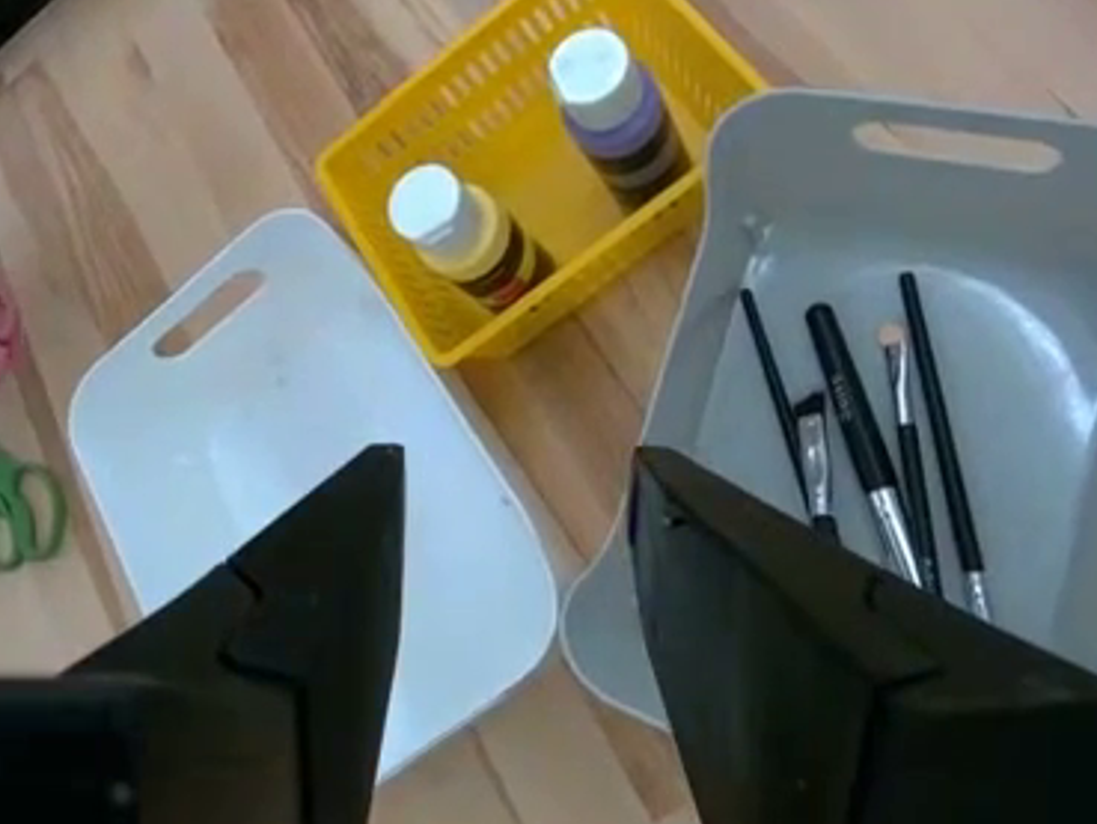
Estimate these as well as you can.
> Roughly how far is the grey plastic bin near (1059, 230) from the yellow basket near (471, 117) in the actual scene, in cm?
approx. 22.3 centimetres
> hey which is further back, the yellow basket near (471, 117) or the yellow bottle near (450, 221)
the yellow basket
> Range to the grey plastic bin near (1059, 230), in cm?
approx. 30.9 centimetres
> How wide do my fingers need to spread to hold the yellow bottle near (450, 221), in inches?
approx. 1.3 inches
